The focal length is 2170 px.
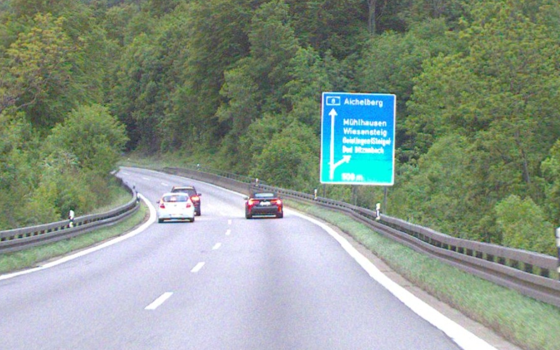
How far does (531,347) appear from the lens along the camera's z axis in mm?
22939

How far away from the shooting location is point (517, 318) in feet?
85.4

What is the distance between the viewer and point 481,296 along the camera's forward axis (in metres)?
32.0

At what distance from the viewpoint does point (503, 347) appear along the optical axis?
2271cm

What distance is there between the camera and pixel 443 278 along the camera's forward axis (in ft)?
129
